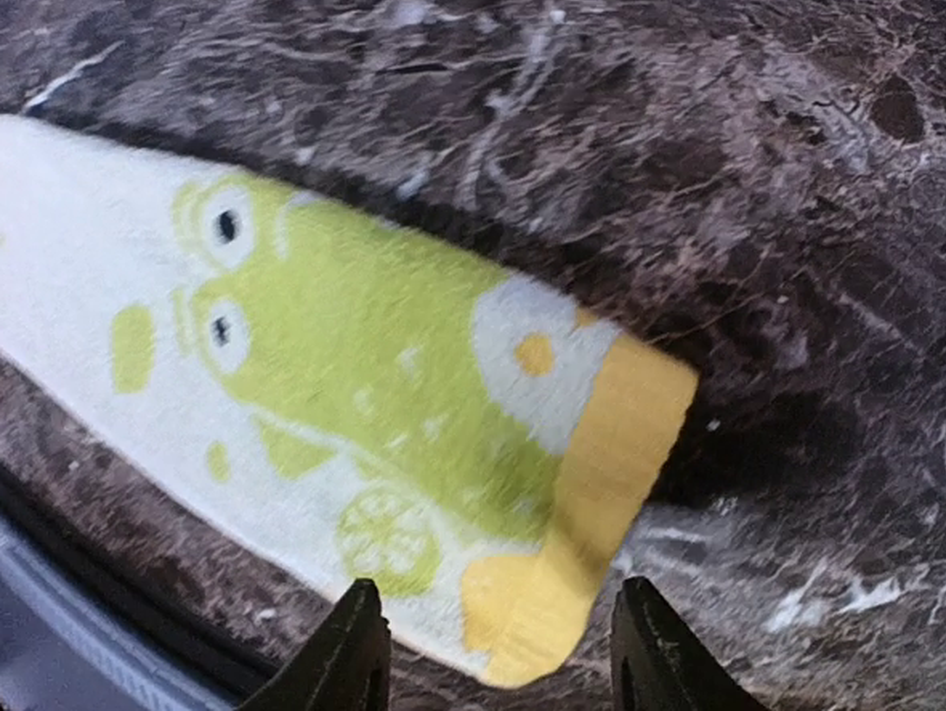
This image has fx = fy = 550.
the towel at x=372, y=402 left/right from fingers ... 1.3 in to the left
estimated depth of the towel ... 5.5 in
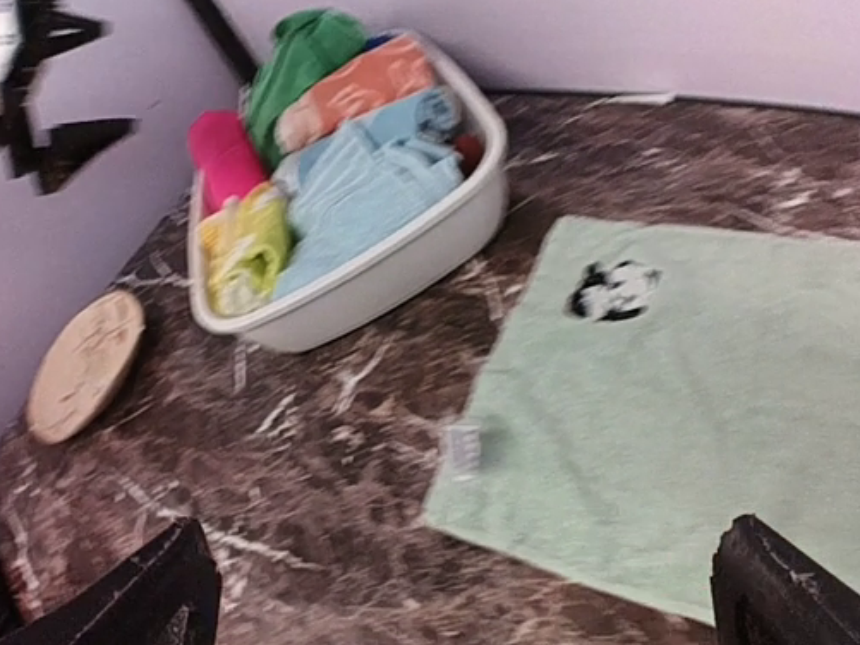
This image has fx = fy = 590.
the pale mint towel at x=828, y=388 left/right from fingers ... 8.0 in to the right
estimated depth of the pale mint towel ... 11.0 in
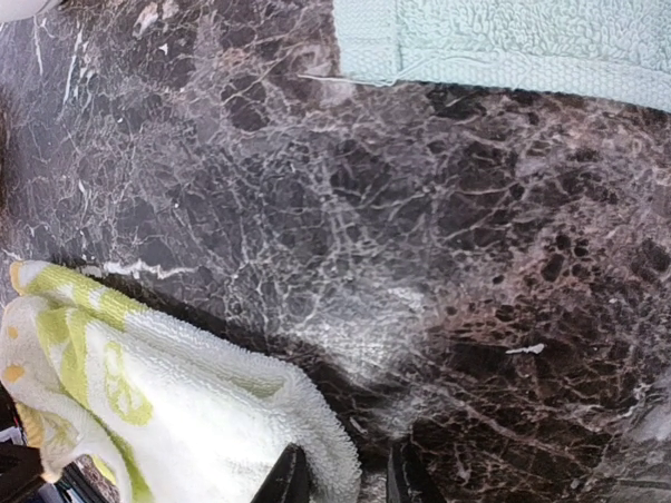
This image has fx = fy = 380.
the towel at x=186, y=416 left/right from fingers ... 2.0 in to the left
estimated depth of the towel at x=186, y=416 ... 4.2 in
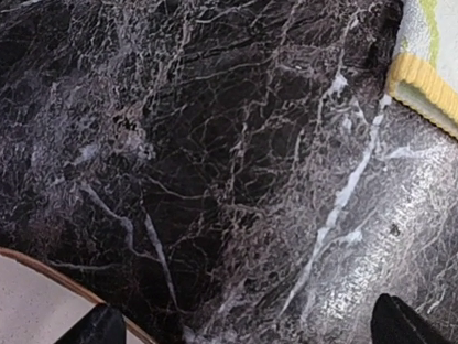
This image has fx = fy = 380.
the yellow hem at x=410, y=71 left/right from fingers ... 2.8 in to the right
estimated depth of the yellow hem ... 6.0 in
